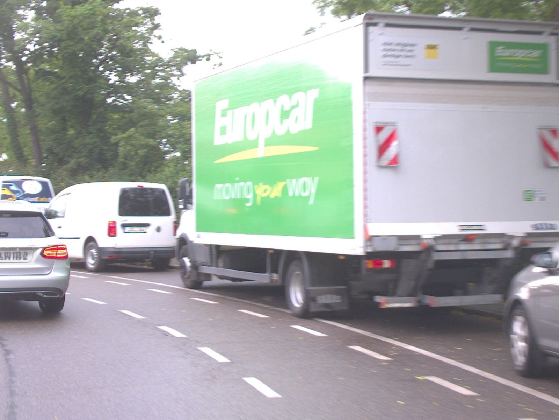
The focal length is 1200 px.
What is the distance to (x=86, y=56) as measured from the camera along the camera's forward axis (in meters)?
33.1

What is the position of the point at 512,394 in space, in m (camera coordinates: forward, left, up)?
(9.50, -1.85, -1.45)

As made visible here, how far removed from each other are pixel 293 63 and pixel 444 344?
414 cm

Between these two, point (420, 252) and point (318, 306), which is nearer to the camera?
point (420, 252)

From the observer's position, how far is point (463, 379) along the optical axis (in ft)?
33.5

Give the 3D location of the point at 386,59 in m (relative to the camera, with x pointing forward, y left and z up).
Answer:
(12.69, -1.14, 1.59)

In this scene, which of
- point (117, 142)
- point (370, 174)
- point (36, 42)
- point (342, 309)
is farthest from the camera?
point (117, 142)

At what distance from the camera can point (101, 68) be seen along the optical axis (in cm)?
3215

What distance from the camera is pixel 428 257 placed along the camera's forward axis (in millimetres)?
13022

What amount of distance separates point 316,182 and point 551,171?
2.70 metres

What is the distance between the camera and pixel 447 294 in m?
13.6

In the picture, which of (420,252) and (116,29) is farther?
(116,29)

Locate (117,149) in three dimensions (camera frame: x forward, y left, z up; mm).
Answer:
(32965, 4470, 1644)

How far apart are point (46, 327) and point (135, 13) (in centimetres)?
2016

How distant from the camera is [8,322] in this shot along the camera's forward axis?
46.7 ft

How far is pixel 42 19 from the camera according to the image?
34.2 meters

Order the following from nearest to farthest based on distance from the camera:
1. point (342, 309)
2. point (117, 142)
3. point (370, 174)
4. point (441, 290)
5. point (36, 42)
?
point (370, 174) → point (441, 290) → point (342, 309) → point (36, 42) → point (117, 142)

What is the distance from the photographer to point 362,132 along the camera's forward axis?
41.9 ft

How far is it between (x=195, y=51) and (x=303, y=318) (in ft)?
71.8

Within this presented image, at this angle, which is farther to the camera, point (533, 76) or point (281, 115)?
point (281, 115)

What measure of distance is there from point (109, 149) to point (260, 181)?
17676mm

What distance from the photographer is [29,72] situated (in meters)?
40.7

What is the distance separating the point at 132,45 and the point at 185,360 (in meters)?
21.1
